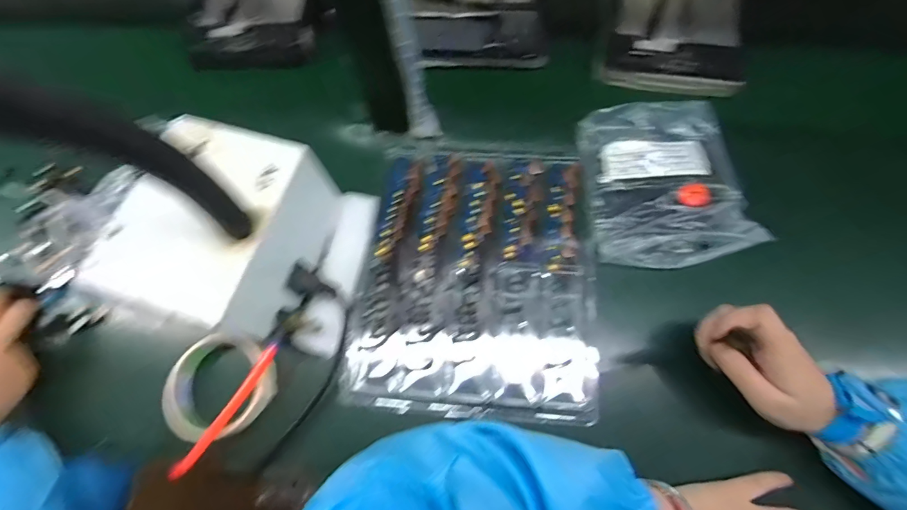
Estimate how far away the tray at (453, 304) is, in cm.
38.6
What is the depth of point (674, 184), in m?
0.371
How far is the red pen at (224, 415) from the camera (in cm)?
33.7
